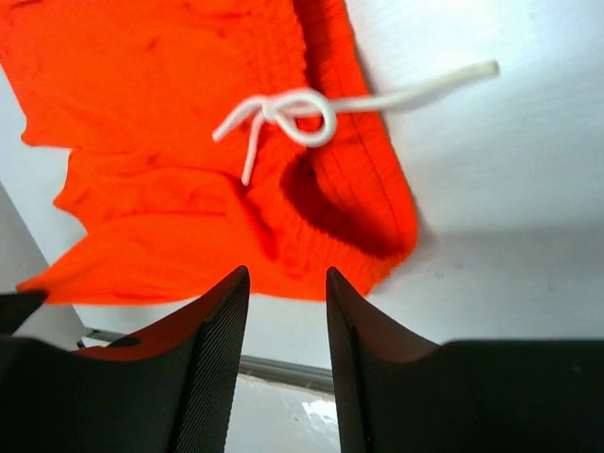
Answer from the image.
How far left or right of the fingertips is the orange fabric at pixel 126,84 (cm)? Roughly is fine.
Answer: The arm's lateral step to align the jaws with the orange fabric at pixel 126,84 is 16 cm left.
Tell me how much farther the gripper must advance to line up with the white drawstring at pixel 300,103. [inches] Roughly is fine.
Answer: Measured along the approach axis, the fingertips are short of the white drawstring at pixel 300,103 by 4 in.
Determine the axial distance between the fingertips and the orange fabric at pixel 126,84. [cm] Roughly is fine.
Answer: The remaining forward travel before the fingers are even with the orange fabric at pixel 126,84 is 23 cm.
